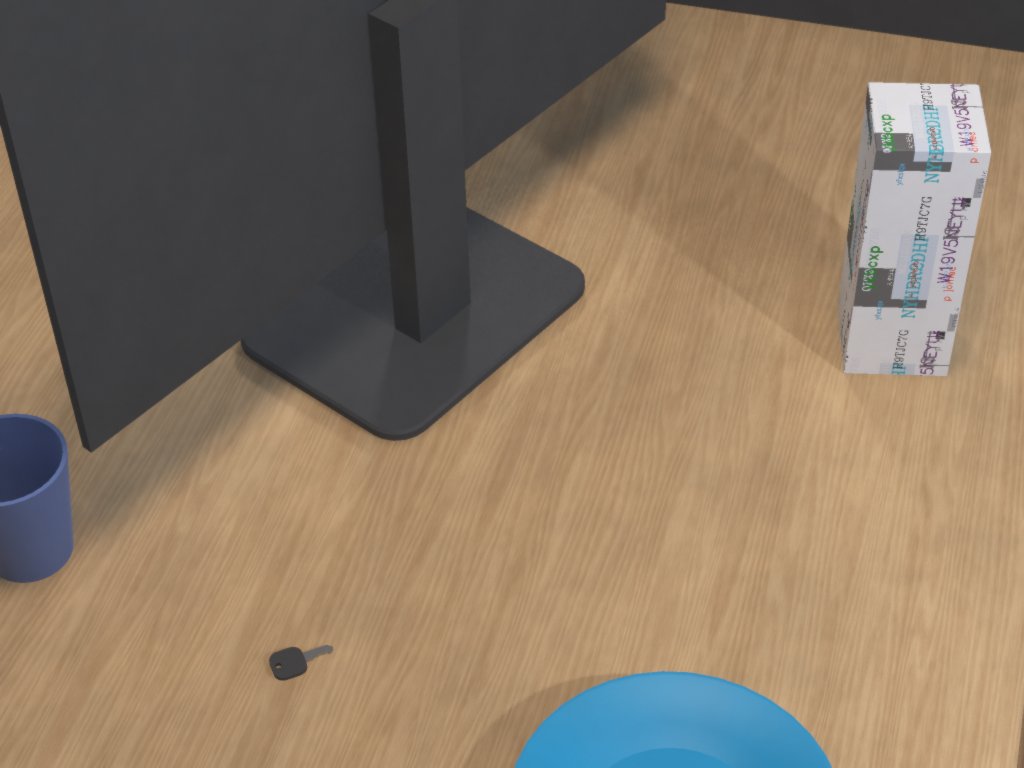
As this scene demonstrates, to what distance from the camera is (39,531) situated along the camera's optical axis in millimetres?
1212

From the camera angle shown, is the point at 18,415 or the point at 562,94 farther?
the point at 562,94

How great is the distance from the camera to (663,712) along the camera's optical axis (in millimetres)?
1153

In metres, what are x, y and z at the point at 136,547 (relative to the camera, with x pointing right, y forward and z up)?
(-0.246, 1.268, -0.107)

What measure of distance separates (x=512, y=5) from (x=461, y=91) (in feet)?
0.226

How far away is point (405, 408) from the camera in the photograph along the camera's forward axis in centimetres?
134.0

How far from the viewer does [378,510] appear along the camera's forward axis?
128.7cm

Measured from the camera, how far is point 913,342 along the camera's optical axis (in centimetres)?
134.4

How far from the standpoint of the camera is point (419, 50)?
122.2cm

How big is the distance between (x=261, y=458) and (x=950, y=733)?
19.30 inches

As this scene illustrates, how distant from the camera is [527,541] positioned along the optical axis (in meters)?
1.266

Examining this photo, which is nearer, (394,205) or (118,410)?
(118,410)

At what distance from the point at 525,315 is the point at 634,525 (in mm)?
206

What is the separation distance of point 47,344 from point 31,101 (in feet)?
1.365

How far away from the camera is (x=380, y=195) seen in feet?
4.293

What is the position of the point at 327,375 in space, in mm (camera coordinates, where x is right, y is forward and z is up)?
(-130, 1364, 6)

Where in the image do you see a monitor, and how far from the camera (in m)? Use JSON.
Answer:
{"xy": [283, 180], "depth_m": 1.217}

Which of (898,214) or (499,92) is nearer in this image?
(898,214)
